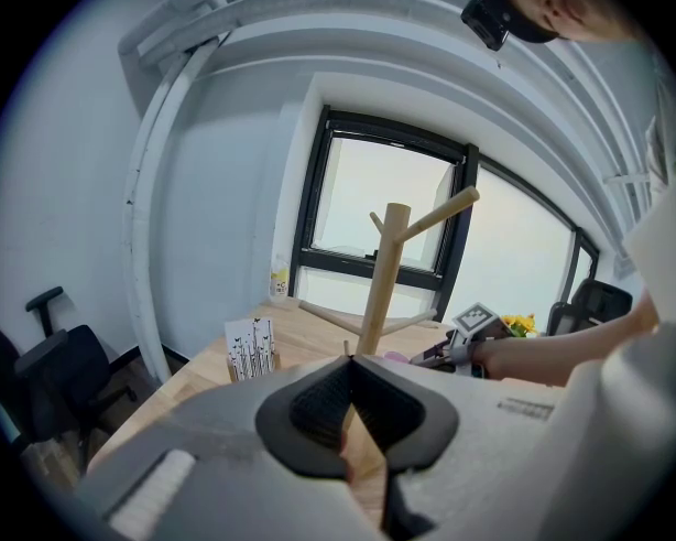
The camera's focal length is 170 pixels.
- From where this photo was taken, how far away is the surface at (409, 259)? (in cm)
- 96.4 centimeters
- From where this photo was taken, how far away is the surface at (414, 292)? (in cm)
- 97.3 centimeters
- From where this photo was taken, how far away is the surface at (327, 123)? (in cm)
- 76.2 centimeters
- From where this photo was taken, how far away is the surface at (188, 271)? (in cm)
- 72.0 centimeters
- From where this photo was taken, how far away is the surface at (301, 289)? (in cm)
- 103.1 centimeters
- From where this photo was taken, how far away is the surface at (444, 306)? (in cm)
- 89.1 centimeters
